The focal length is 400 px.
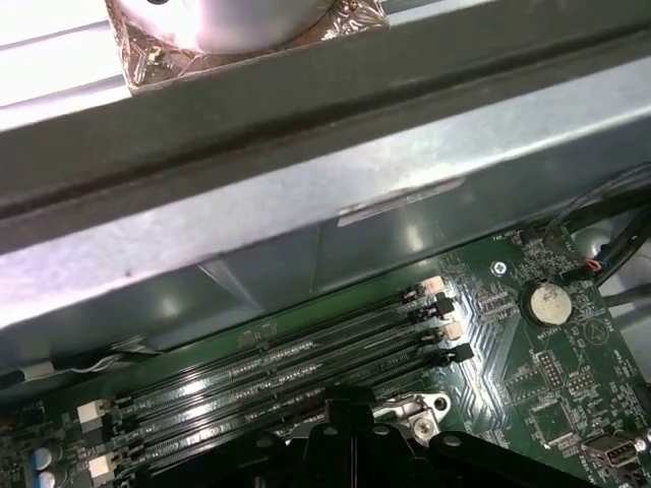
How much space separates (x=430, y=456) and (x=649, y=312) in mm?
180

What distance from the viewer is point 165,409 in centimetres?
17.2

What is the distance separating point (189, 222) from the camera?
4.0 cm

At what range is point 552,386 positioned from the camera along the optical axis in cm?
18.6

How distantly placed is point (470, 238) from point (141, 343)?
157 mm

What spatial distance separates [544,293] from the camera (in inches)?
7.46

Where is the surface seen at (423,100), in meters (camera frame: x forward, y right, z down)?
(0.044, 0.011, -0.016)

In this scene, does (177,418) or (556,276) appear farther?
(556,276)

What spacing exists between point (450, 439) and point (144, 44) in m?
0.25

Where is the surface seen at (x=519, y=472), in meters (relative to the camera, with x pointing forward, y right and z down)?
(0.094, 0.046, 0.053)

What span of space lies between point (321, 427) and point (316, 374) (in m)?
0.06

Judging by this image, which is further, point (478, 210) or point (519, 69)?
point (478, 210)

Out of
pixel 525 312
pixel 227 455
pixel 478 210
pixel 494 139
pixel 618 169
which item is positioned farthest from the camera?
pixel 525 312

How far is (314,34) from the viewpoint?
0.792 feet

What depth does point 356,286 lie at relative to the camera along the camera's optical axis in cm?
18.5

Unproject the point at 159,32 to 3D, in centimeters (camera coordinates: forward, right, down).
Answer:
(22.9, -9.6, -12.5)

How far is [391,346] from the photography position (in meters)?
0.18

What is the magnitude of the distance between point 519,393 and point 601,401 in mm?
40

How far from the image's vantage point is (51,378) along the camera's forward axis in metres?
0.15

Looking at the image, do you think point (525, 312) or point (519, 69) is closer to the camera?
point (519, 69)

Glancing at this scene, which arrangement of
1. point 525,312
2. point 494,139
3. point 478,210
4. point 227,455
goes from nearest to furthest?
1. point 494,139
2. point 227,455
3. point 478,210
4. point 525,312

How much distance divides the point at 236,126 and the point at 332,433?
9.8cm

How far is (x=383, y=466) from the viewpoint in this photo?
0.09 metres
